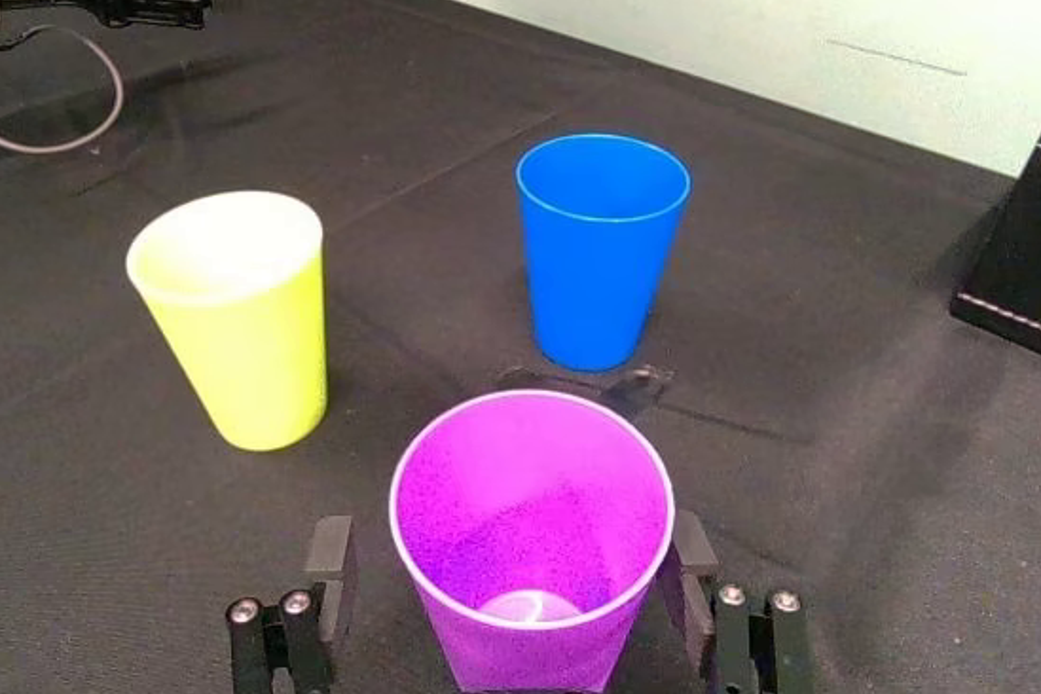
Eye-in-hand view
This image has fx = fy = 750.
How long is the blue cup located at (600, 194), measured along its longest visible side, in inches? Digits only. 3.6
